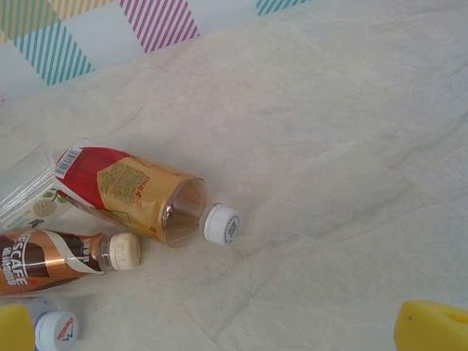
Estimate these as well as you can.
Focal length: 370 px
### From the camera's view, which side of the white cap at column 222, row 222 faces away from the brown-labelled bottle at column 22, row 261, right or left, so a sideways reach there won't hit the brown-labelled bottle at column 22, row 261?
Right.

### Scanning the photo from the right edge inward, does the white cap at column 222, row 222 show up later than the brown-labelled bottle at column 22, row 261?
No.

